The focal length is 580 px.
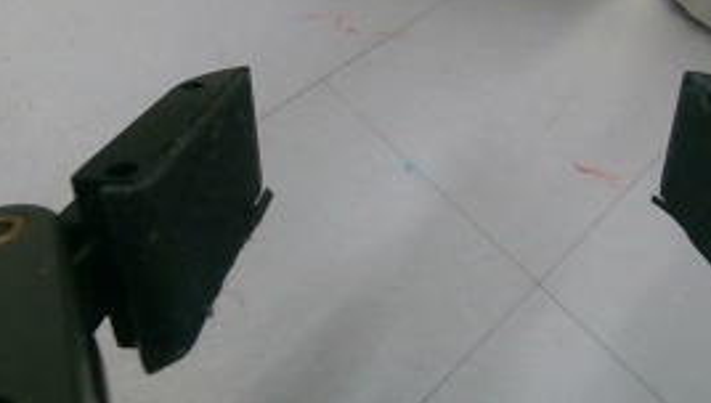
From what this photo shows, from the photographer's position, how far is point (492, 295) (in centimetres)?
15.3

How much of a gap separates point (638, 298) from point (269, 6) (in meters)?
0.152

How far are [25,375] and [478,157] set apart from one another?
0.138 metres

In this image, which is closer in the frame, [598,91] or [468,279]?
[468,279]

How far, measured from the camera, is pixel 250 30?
19.8cm

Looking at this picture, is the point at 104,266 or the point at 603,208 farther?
the point at 603,208

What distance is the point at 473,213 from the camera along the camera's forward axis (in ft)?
0.541

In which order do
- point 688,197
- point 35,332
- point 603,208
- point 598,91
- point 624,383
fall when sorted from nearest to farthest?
point 35,332
point 688,197
point 624,383
point 603,208
point 598,91

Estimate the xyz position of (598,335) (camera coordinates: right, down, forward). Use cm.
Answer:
(6.4, 3.5, 14.7)

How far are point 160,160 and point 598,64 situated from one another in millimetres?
161

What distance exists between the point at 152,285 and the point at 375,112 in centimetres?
11.4

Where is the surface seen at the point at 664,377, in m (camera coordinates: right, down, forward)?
(0.079, 0.045, 0.142)

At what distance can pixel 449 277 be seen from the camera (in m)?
0.156

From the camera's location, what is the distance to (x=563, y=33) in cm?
19.6

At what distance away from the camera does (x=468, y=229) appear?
162mm

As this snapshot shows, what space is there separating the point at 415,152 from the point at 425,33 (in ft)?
0.163

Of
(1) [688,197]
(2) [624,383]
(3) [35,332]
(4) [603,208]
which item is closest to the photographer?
(3) [35,332]

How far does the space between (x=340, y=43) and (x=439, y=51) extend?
0.110ft

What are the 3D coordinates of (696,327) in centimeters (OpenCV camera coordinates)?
(9.1, 3.4, 14.6)

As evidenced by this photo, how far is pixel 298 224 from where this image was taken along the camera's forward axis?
0.540ft

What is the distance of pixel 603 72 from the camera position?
188 millimetres

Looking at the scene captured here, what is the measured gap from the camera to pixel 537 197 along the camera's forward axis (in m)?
0.167

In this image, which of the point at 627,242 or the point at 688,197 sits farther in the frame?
the point at 627,242
